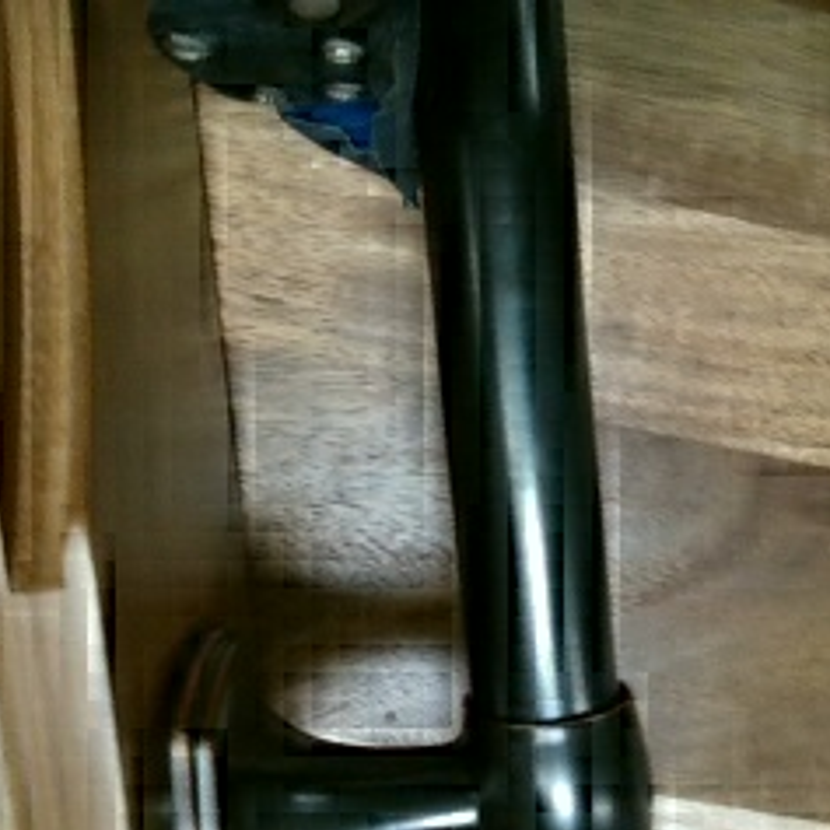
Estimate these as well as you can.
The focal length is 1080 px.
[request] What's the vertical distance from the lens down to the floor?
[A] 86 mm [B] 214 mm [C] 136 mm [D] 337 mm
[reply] B
